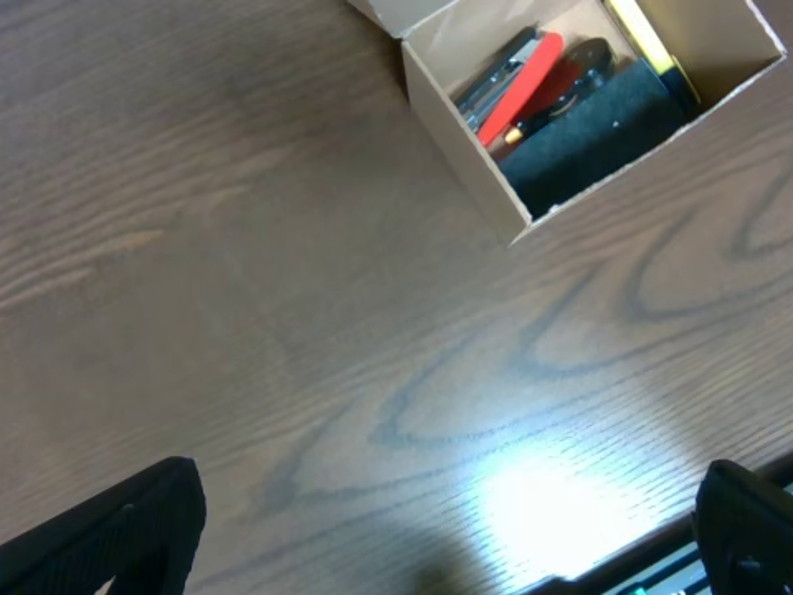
- fingertips—the box @ column 453, row 32 distance? Write numbers in words.
- Thirteen inches.
